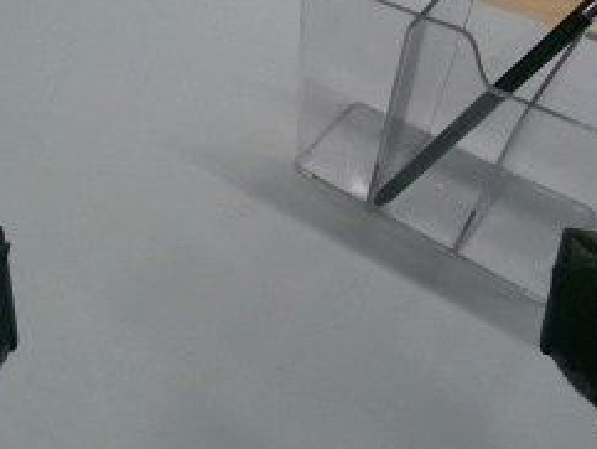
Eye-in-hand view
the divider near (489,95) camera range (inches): 7
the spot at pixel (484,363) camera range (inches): 8
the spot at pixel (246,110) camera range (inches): 11
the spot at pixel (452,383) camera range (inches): 8
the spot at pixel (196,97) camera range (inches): 12
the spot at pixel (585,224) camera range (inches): 7
